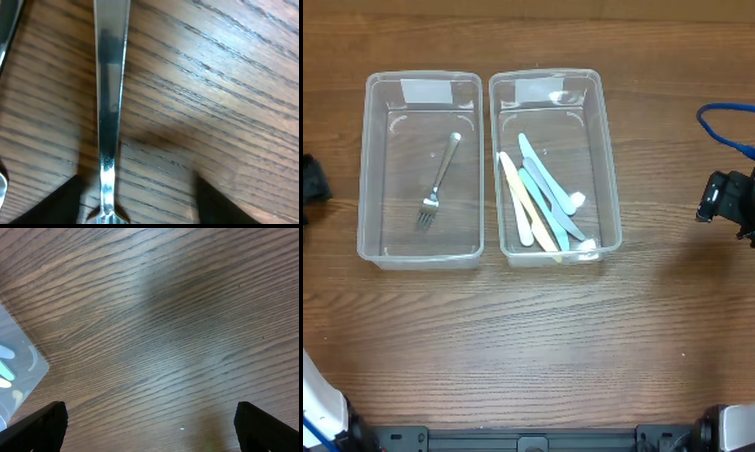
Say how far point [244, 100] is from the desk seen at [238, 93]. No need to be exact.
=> approx. 4 millimeters
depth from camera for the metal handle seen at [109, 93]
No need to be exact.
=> approx. 81 millimeters
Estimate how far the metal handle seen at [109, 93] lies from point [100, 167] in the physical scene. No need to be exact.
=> approx. 34 millimeters
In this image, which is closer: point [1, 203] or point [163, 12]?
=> point [163, 12]
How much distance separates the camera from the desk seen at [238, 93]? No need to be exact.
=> approx. 83 millimeters
